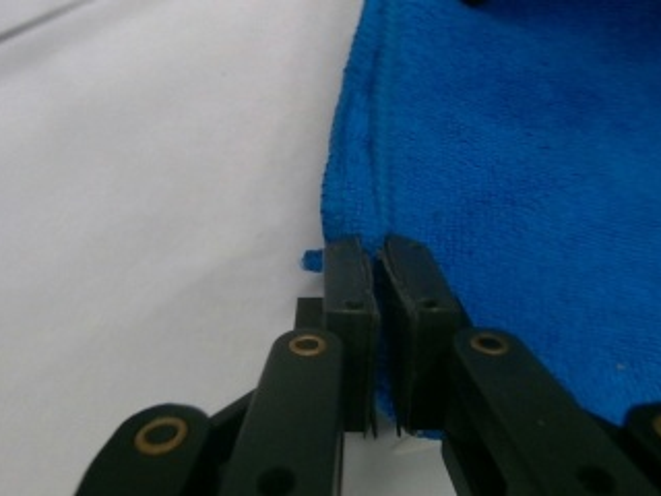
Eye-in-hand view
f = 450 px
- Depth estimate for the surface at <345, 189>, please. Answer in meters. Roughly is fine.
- 0.11 m
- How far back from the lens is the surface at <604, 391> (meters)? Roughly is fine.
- 0.10 m
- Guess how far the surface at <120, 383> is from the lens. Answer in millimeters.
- 110 mm
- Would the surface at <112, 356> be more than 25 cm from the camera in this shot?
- No
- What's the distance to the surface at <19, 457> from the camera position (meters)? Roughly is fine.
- 0.10 m
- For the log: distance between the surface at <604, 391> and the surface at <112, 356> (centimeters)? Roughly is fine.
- 12 cm
